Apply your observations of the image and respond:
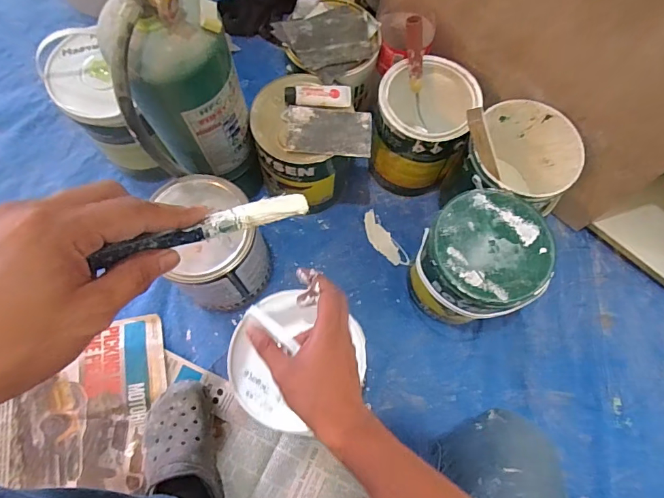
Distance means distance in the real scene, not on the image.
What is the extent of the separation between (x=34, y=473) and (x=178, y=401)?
25.1cm

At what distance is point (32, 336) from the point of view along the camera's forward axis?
192 mm

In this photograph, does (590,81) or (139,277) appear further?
(590,81)

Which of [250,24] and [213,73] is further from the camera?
[250,24]

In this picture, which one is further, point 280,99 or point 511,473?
point 280,99

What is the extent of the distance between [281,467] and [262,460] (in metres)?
0.034

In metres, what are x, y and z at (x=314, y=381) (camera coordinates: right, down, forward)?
(-0.016, 0.119, 0.385)

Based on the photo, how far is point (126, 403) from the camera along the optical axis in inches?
27.75

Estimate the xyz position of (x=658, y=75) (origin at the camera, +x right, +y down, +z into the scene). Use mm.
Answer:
(423, -226, 554)

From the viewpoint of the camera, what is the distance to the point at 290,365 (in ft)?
1.299

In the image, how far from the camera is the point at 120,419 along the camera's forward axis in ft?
2.288

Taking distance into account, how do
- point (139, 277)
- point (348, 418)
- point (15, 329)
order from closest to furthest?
point (15, 329)
point (139, 277)
point (348, 418)

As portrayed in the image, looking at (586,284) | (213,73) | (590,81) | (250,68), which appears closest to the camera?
(213,73)

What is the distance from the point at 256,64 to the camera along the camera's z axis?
93.3cm

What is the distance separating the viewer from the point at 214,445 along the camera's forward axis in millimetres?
693

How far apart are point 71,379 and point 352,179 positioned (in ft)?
2.003

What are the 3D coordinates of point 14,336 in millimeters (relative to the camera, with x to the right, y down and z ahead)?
(-140, 39, 188)

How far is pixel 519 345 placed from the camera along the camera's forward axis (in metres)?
0.756

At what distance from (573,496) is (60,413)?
845 millimetres

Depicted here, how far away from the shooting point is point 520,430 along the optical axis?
1.635ft

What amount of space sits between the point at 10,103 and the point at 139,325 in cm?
56.8

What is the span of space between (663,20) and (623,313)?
0.491 m

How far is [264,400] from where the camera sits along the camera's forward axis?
523 mm
